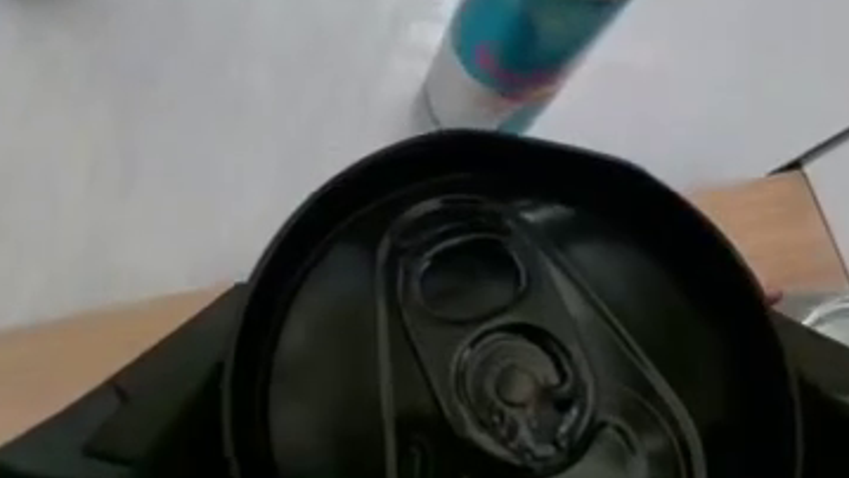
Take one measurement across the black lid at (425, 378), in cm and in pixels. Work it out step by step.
Real size ≈ 5.7 cm
Edge pixels: (228, 378), (788, 378)
Size in pixels = 788 − 228 = 560 px
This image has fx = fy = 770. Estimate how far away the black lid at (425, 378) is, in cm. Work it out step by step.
Depth = focal length × real size ÷ size in pixels = 770 × 5.7 ÷ 560 = 7.8 cm
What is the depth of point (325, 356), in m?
0.08
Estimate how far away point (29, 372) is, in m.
0.25
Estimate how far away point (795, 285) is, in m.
0.31
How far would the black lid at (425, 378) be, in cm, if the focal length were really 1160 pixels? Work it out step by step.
Depth = focal length × real size ÷ size in pixels = 1160 × 5.7 ÷ 560 = 11.8 cm
